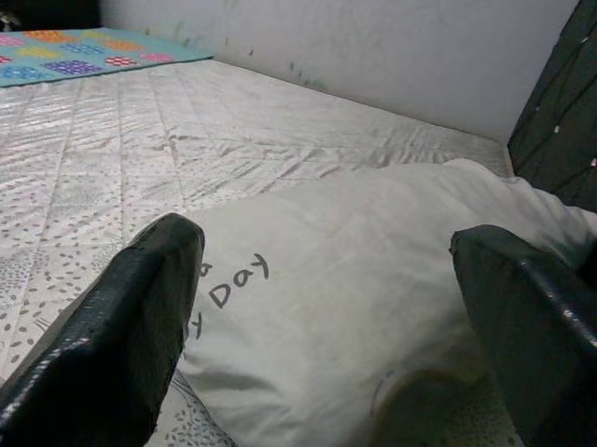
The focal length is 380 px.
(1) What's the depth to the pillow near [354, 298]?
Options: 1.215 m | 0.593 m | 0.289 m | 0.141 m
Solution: 0.289 m
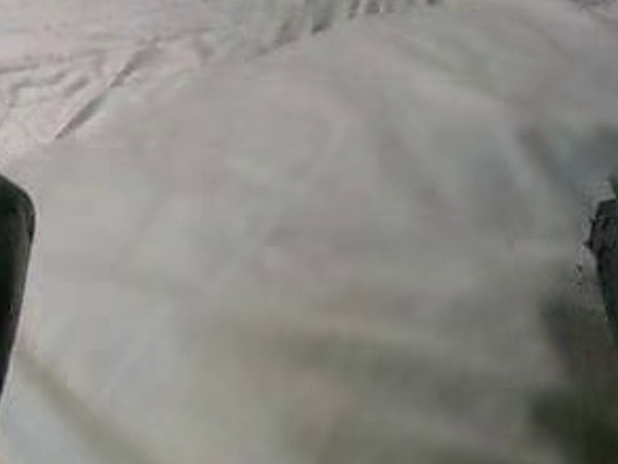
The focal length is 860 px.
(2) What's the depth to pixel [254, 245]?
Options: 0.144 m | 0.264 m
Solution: 0.264 m
